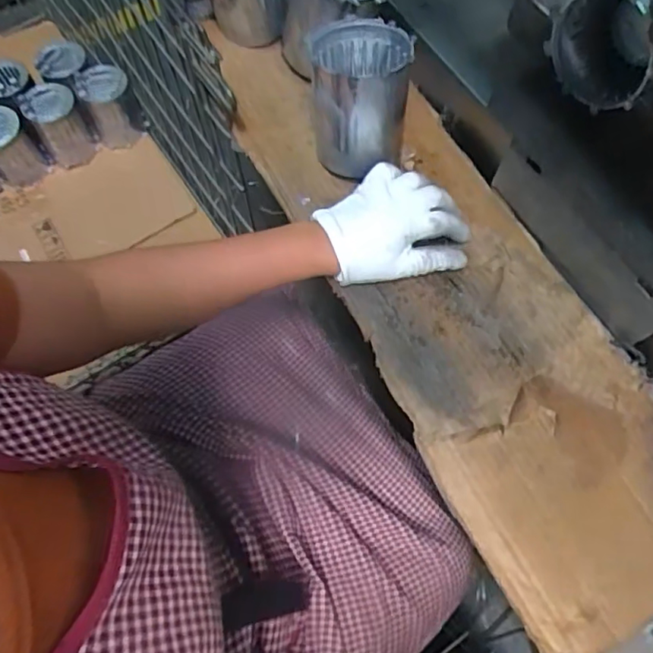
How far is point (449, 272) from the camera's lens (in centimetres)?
53.8

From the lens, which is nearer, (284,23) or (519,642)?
(284,23)

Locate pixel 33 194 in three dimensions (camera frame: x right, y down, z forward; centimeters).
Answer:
(-52.1, -23.5, 99.3)

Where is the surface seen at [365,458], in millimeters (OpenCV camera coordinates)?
(48, 163, 686)

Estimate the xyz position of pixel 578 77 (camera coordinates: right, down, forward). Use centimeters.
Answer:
(21.3, -21.1, 47.4)

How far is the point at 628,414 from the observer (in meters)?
0.492

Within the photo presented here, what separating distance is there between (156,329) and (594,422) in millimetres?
390

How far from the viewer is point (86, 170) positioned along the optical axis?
106.5 cm

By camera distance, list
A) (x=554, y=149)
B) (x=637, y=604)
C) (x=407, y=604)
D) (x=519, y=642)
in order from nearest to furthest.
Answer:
1. (x=637, y=604)
2. (x=554, y=149)
3. (x=407, y=604)
4. (x=519, y=642)

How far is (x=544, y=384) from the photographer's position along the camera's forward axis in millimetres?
499

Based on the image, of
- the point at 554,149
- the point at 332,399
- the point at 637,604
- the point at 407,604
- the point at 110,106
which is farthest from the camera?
the point at 110,106

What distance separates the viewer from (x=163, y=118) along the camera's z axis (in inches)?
34.55

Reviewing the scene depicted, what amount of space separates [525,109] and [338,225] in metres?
0.197

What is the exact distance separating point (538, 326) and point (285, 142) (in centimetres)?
31.7

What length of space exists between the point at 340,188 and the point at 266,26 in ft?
0.737

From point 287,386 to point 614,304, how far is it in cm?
37.3

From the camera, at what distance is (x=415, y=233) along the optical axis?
1.654 ft

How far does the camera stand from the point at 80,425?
33.7 cm

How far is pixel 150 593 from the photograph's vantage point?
11.44 inches

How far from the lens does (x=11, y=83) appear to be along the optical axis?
3.068 feet

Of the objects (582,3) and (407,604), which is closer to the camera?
(582,3)

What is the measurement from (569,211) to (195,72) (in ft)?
1.300
